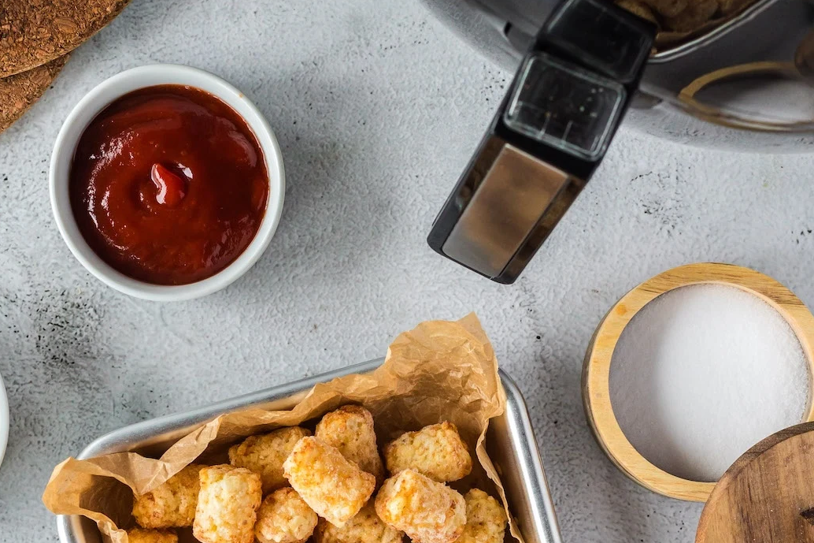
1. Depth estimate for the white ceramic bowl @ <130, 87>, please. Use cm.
63.9 cm.
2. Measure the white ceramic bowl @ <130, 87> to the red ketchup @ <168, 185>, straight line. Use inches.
1.7 in.
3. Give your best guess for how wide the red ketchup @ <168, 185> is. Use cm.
7.3 cm.
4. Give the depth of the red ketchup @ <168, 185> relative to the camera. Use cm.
62.9 cm.
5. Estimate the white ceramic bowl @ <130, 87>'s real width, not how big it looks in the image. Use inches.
3.3 in.
